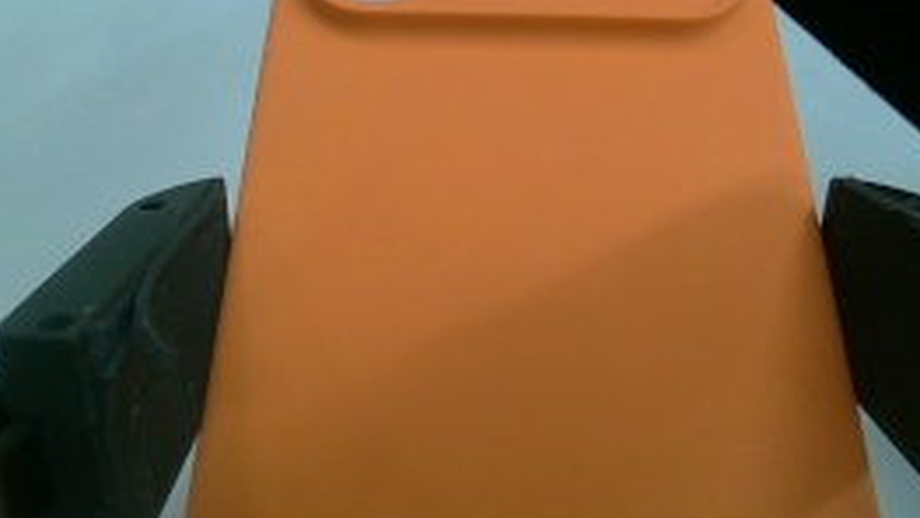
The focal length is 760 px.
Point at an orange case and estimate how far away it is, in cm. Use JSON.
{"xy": [529, 442], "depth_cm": 7.9}
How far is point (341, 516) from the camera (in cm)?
7.6
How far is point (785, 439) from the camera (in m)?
0.079
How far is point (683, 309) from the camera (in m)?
0.085
